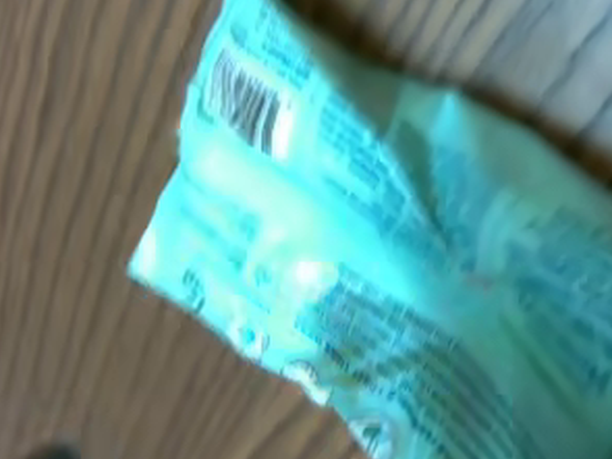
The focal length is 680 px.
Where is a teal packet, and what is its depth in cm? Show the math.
Pixel: (492, 308)
Endpoints: (346, 421), (525, 129)
Size in pixels = sqrt((525 - 346)^2 + (421 - 129)^2) = 342 px
Real size: about 5.9 cm
Distance = focal length * real size / size in pixels = 680 * 5.9 / 342 = 11.7 cm
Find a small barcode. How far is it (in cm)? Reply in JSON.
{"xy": [243, 98], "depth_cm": 12.6}
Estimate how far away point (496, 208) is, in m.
0.113
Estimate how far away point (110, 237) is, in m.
0.196
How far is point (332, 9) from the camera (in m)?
0.141
